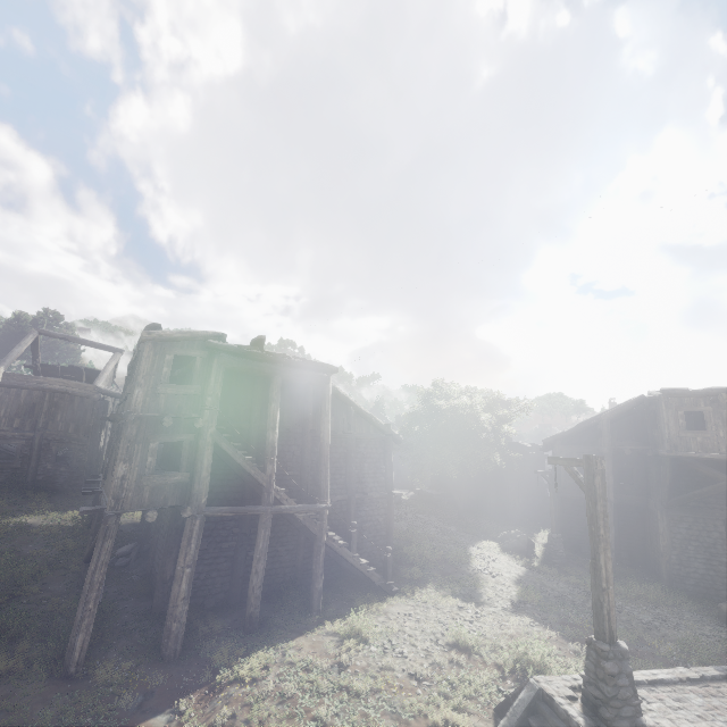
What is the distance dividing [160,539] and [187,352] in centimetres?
771

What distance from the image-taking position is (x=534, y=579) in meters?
17.7

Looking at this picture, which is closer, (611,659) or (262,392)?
(611,659)

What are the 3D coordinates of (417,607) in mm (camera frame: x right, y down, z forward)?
(2142, 9672, 14430)

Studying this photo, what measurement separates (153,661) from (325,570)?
23.5 feet

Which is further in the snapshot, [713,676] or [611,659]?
[713,676]

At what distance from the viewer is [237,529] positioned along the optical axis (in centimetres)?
1416

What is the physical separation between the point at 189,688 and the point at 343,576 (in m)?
7.94

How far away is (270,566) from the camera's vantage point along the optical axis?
14789 millimetres

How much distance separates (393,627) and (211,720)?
6.30 meters

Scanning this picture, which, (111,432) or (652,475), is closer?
(111,432)

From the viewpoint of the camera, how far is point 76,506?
62.7 feet

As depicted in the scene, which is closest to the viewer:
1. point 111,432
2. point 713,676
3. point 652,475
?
point 713,676

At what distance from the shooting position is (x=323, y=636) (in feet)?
39.1

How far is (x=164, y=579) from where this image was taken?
41.2 ft

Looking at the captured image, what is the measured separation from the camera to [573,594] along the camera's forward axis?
54.5ft

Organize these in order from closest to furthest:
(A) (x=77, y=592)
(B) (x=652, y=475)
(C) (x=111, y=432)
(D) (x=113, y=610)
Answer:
1. (D) (x=113, y=610)
2. (A) (x=77, y=592)
3. (C) (x=111, y=432)
4. (B) (x=652, y=475)

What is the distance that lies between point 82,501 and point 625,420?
3448 centimetres

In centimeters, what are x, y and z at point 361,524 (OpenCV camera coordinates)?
(-8, 772, 1745)

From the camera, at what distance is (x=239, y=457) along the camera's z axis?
1266 cm

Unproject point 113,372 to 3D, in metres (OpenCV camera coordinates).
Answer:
(-18.50, 0.63, 26.84)

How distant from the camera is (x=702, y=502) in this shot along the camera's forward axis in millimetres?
17797

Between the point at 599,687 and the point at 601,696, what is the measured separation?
132mm
